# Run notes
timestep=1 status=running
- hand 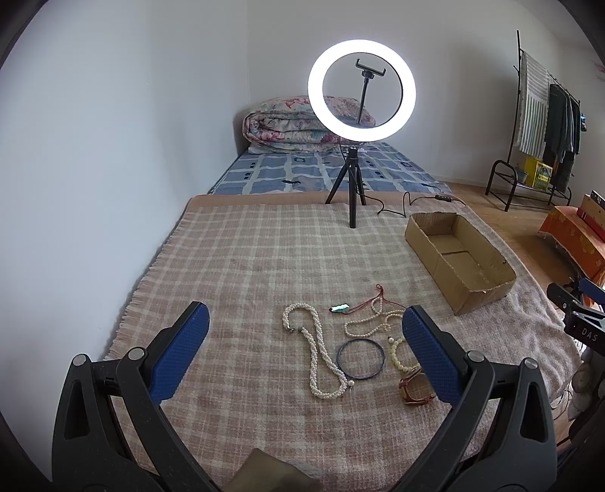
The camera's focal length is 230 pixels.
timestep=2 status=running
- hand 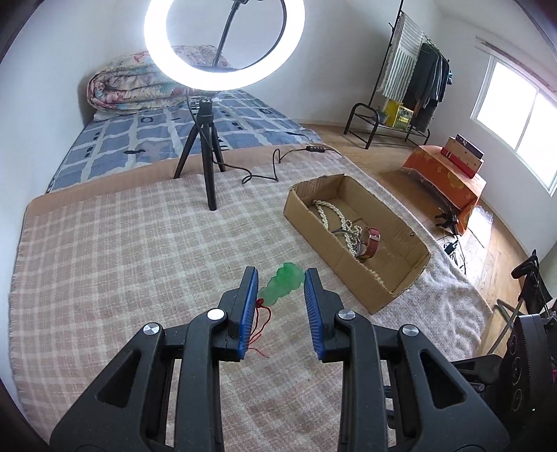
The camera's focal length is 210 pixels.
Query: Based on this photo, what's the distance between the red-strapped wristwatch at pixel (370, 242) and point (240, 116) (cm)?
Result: About 78.9 centimeters, straight-line.
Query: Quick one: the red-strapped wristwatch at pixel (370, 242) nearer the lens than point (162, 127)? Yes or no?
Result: Yes.
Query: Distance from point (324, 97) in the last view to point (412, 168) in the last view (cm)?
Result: Looks like 107.9 centimeters.
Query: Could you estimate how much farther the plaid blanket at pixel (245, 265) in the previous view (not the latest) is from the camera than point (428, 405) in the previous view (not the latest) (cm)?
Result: About 24.0 centimeters further away.
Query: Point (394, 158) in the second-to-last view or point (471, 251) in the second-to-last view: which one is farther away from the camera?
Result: That's point (394, 158) in the second-to-last view.
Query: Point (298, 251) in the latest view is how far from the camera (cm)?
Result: Point (298, 251) in the latest view sits about 35.8 centimeters away.
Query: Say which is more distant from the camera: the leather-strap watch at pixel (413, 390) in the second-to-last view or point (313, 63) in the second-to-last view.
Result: That would be point (313, 63) in the second-to-last view.
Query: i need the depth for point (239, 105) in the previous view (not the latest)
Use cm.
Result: I'd estimate 121.9 centimeters.
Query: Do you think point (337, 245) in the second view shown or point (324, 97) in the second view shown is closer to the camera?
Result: Point (337, 245) in the second view shown sits closer.
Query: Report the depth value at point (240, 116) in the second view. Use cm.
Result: About 86.1 centimeters.
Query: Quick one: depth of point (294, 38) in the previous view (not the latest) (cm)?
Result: 123.4 centimeters or so.
